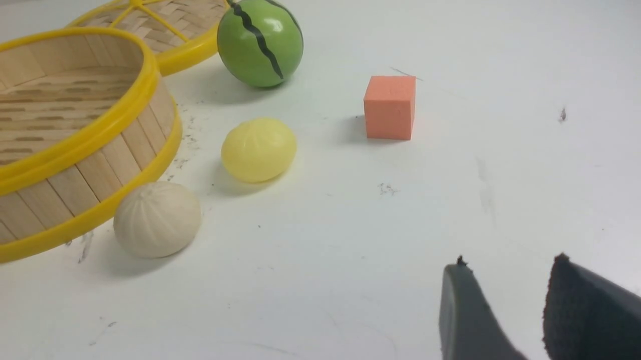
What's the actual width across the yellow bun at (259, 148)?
0.053 m
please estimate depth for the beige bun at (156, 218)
0.271 m
